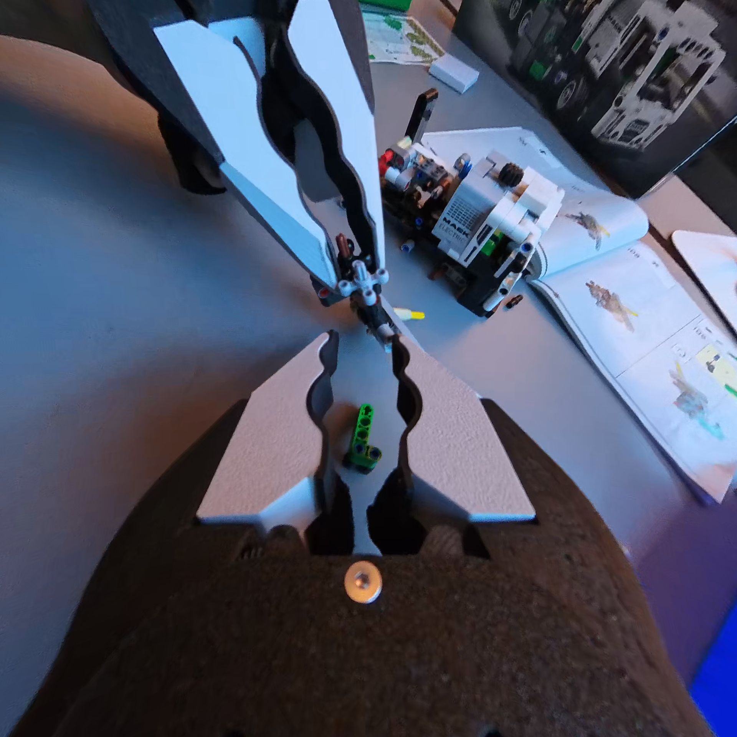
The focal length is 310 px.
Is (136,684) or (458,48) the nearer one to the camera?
(136,684)

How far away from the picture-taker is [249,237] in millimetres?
199

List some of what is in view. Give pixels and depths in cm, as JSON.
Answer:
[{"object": "green L-shaped beam", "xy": [362, 434], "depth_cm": 15.6}, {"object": "partly built white truck model", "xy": [478, 223], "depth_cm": 18.2}, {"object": "open instruction booklet", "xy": [618, 319], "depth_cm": 25.8}, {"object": "yellow pin", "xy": [410, 315], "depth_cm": 20.0}, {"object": "sub-assembly", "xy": [362, 281], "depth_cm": 13.7}]

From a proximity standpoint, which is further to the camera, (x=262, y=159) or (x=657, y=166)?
(x=657, y=166)

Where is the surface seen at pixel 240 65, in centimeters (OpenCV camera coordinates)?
(-4.5, -10.7, 11.0)

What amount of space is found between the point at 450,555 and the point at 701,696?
21.0 centimetres

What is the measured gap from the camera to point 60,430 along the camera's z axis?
0.429 feet

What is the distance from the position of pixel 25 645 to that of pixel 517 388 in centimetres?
25.0

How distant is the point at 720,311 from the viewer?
1.041 ft

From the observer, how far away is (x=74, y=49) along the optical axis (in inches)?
6.52

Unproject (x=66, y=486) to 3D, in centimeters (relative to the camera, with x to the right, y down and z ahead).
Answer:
(-12.1, 4.7, 12.4)

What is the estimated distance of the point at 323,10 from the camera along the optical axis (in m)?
0.120

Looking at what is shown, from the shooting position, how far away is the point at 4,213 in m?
0.163

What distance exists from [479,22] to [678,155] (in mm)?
307

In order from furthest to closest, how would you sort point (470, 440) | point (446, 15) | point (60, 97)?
point (446, 15) > point (60, 97) > point (470, 440)

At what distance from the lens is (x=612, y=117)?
35.3 centimetres

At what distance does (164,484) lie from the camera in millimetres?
69

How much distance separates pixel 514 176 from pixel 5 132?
302mm
